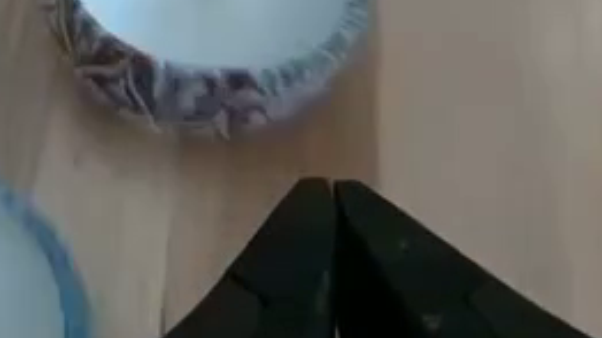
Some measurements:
- Compared with pixel (224,235), is pixel (545,171) farther from the camera?
- yes
- Depth check: which is nearer the camera, pixel (136,295) or pixel (598,139)?
- pixel (136,295)
- Pixel (343,127) further away than pixel (109,256)?
- yes
- So how far away from us is pixel (37,95) in this picture?
- 5.9 inches
